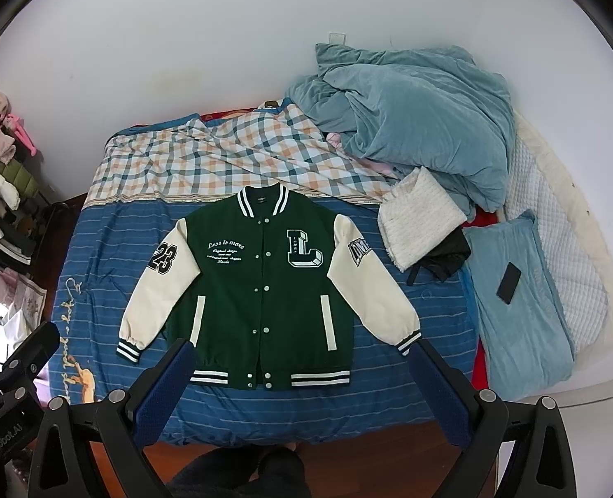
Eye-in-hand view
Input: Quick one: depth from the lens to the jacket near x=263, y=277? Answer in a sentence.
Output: That's 73.0 centimetres.
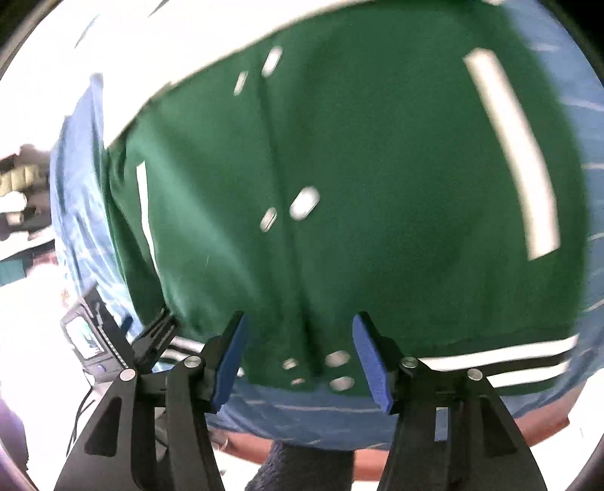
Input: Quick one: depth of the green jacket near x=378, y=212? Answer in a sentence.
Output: That's 11.1 centimetres.
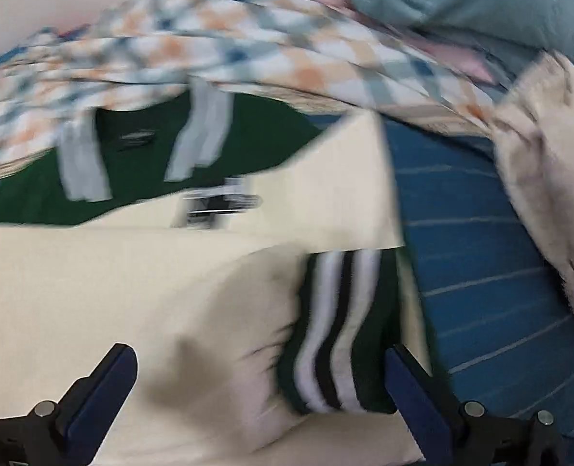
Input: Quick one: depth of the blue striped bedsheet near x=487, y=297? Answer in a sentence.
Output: That's 24.0 centimetres.
